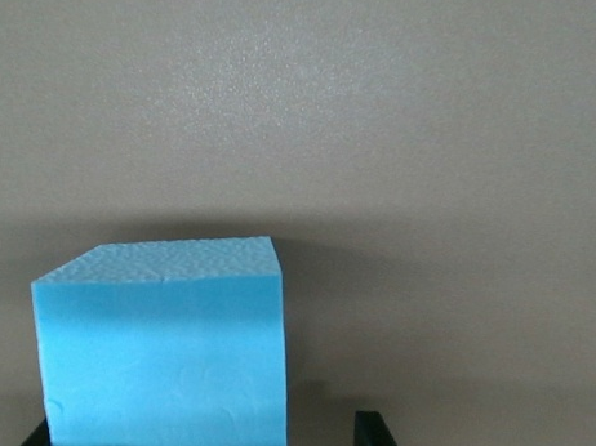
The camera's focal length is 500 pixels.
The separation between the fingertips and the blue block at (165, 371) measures 5.8 cm.
